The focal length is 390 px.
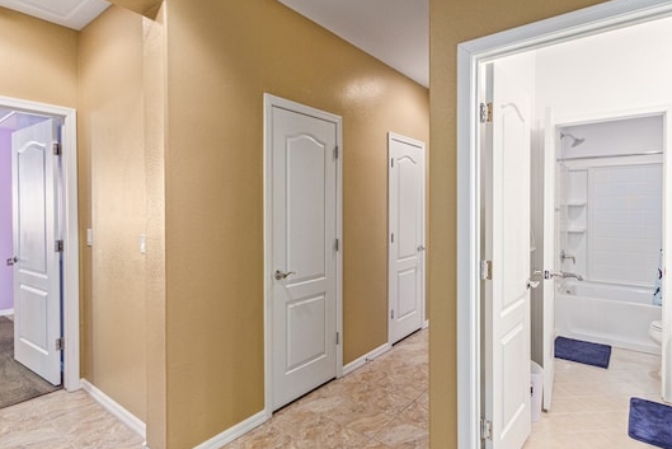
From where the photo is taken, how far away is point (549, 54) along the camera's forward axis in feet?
11.1

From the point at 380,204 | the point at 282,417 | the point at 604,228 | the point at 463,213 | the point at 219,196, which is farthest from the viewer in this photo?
the point at 604,228

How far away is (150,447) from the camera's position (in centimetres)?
213

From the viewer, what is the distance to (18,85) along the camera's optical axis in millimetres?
2512

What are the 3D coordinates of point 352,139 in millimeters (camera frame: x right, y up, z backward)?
(135, 736, -3359)

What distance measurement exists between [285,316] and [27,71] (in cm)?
247

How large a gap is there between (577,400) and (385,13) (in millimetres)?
3101

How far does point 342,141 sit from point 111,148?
1.72 meters

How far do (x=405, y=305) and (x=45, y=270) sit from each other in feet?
10.9

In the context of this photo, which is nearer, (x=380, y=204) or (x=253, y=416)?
(x=253, y=416)

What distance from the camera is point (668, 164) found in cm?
298

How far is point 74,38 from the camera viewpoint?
2.81m

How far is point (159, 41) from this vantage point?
1920mm

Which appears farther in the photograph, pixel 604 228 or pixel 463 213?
pixel 604 228

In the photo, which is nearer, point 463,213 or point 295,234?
point 463,213

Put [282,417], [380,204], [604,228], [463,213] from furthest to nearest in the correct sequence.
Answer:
1. [604,228]
2. [380,204]
3. [282,417]
4. [463,213]

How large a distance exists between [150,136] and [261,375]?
163 centimetres

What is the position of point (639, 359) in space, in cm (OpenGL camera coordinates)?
(274, -121, -381)

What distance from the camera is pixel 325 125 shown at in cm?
304

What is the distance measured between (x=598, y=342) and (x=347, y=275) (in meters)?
2.83

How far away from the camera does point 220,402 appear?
231 centimetres

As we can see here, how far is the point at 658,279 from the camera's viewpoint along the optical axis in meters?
4.19

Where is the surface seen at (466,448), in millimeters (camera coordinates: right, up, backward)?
(565, -973, -1807)
